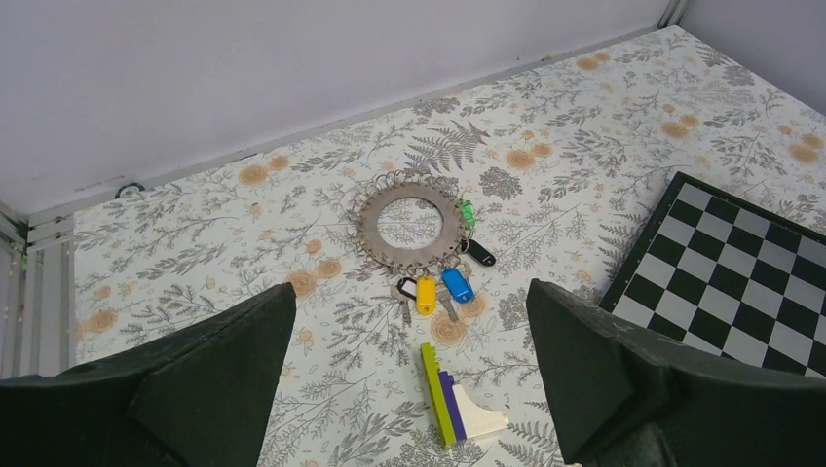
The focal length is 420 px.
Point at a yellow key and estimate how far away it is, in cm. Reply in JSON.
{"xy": [426, 284], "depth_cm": 48.9}
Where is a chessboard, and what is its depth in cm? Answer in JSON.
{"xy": [718, 284], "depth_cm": 47.2}
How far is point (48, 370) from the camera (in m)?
0.44
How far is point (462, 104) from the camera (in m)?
0.69
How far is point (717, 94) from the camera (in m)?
0.70
